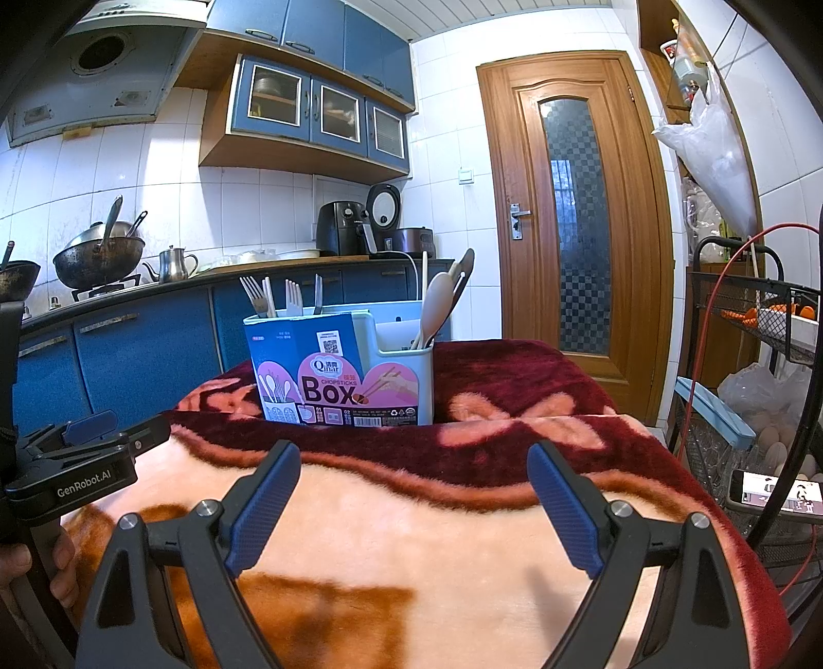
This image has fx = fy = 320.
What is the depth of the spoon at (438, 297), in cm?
27.4
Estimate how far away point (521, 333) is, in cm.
149.3
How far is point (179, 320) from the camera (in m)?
0.598
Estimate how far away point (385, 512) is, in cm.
17.8
